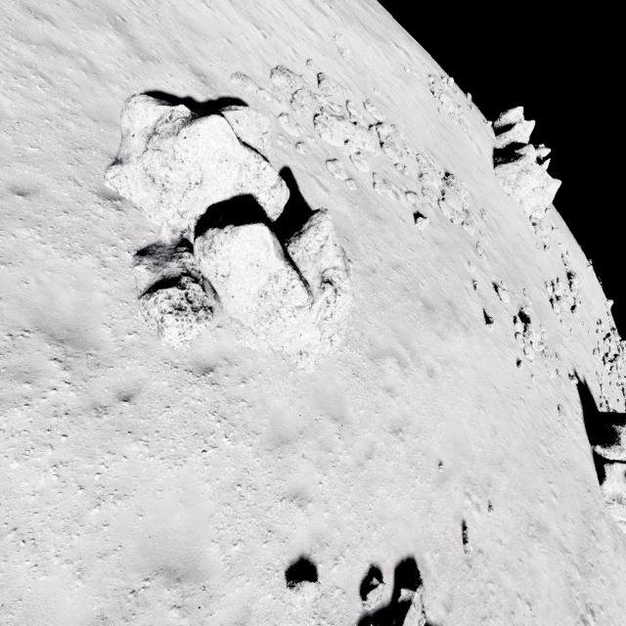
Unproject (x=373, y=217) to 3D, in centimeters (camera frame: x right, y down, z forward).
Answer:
(243, -386, 1266)

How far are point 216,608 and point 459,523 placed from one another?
7.32m

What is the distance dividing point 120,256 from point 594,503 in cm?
2298

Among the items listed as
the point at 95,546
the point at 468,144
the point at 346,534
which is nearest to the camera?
the point at 95,546

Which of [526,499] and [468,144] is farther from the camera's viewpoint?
[468,144]

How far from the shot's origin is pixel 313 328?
23.5 ft

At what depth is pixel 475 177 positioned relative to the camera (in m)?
21.9

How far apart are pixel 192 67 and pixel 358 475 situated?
42.1 feet

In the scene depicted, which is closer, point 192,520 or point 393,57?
point 192,520

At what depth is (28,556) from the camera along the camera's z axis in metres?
3.99

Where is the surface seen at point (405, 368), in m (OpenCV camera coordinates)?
(3.05, 1.82, 10.33)

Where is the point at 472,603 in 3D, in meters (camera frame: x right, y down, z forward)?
(4.28, 7.77, 8.38)

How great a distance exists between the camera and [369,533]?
7.22 meters

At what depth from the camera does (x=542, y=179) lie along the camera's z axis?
24344 mm

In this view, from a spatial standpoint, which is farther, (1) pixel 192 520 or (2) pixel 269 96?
(2) pixel 269 96

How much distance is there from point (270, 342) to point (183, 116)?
5.00 meters

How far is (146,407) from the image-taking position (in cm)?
541

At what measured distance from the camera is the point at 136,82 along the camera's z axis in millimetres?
8305

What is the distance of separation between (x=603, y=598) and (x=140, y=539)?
1864cm

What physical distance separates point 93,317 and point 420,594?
357 inches

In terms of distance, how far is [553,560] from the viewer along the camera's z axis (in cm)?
1151

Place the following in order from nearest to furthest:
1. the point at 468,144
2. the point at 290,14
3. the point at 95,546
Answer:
1. the point at 95,546
2. the point at 290,14
3. the point at 468,144

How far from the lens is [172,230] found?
23.0 feet
